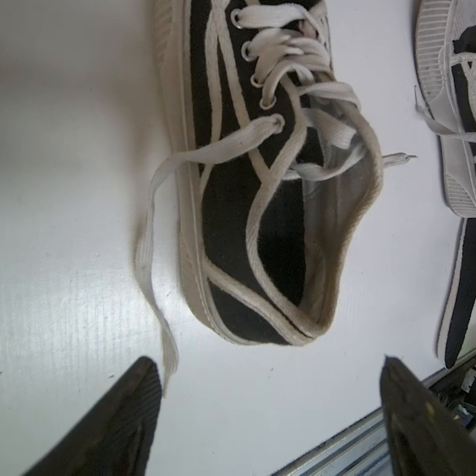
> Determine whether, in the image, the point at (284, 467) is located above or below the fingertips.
below
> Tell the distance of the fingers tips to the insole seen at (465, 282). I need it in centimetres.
41.4 cm
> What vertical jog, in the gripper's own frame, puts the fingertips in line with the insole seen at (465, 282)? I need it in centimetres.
19.1 cm down
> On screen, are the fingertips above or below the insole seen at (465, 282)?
below
